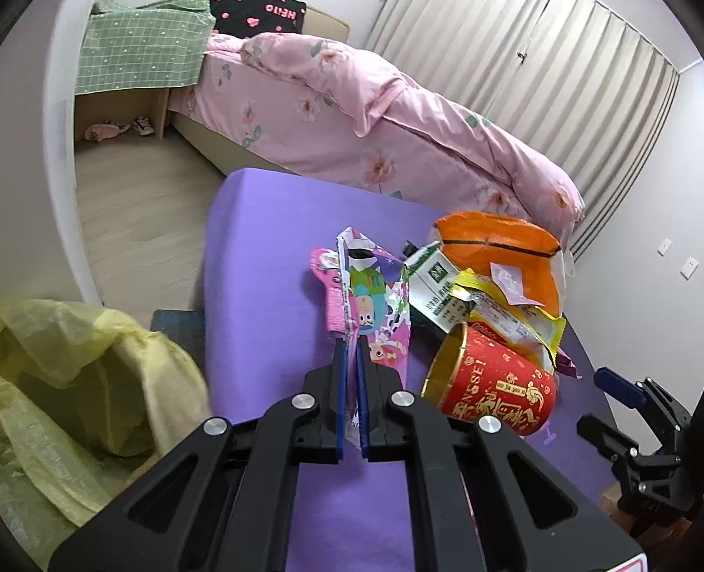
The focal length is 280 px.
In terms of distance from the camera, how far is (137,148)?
3.529ft

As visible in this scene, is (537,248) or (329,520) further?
(537,248)

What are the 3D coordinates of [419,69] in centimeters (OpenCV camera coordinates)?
(63.4, -199.1, 197.2)

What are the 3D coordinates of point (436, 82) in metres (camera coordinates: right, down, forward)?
(0.770, -1.832, 1.958)

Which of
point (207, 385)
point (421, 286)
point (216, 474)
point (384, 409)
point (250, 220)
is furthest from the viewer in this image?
point (250, 220)

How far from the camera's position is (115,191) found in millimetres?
832

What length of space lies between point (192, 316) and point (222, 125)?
975 mm

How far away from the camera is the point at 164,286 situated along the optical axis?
2.322ft

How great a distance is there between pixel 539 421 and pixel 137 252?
1042 mm

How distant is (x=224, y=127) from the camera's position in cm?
98.2

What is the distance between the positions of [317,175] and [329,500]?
833 millimetres

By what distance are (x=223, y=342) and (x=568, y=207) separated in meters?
0.666

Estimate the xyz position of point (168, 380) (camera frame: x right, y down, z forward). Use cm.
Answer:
(-9.9, 5.2, 12.2)

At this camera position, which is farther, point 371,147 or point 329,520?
point 371,147

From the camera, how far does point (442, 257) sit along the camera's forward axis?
9.32 inches

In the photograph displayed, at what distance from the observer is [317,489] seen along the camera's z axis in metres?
0.126

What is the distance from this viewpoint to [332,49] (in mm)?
545

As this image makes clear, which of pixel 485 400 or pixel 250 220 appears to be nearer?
pixel 485 400

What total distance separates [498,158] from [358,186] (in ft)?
1.263

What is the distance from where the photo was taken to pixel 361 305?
14.9cm

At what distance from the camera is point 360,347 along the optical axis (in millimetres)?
113

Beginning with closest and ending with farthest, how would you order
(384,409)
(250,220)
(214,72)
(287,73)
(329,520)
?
(384,409)
(329,520)
(250,220)
(287,73)
(214,72)

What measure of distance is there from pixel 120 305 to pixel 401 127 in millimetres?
907
